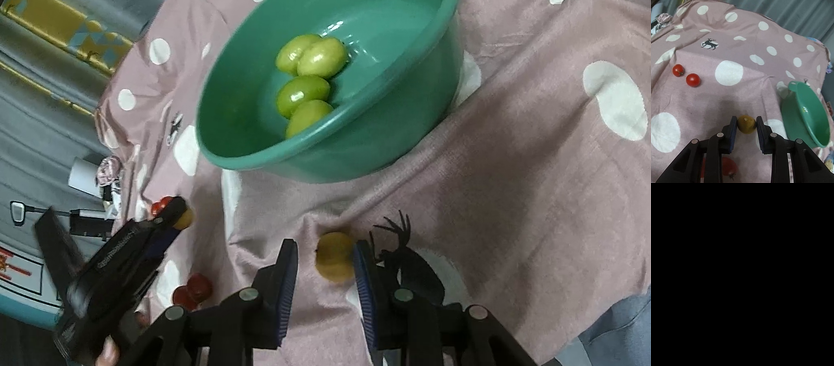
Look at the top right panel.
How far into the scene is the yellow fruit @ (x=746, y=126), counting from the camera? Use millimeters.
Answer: 108 mm or so.
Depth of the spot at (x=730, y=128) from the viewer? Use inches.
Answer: Depth: 3.5 in.
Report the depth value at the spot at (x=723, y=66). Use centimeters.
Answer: Looks like 20.1 cm.
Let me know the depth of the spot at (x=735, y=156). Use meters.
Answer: Depth: 0.112 m.
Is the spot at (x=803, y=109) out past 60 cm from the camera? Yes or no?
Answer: No
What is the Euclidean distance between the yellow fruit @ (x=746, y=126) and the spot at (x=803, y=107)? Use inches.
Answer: It's about 10.6 in.
